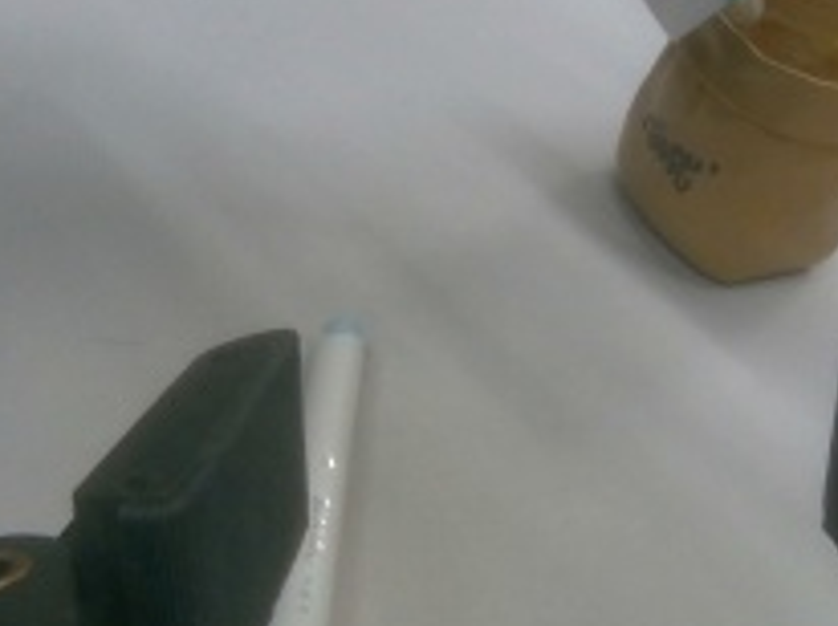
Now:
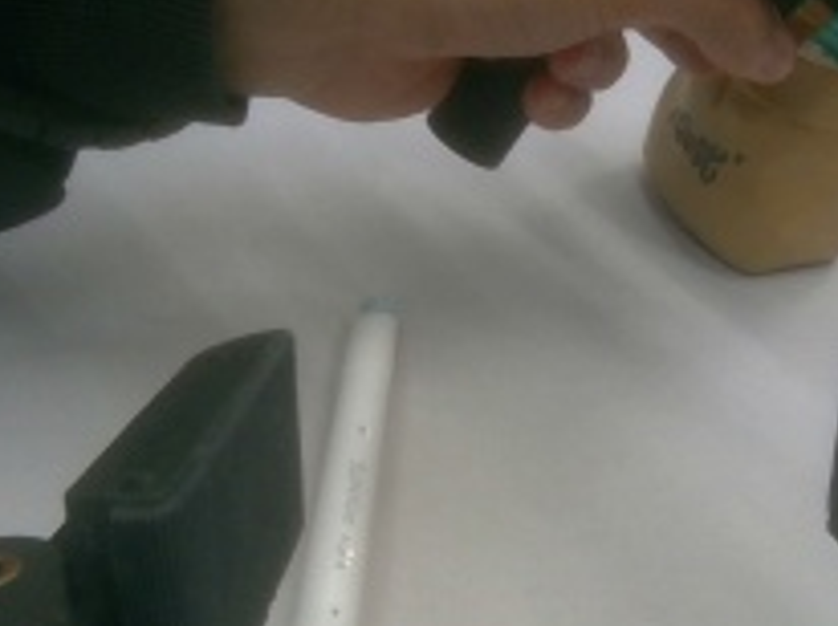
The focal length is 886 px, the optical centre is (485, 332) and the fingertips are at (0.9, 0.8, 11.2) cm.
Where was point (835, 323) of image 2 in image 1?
[814, 331]
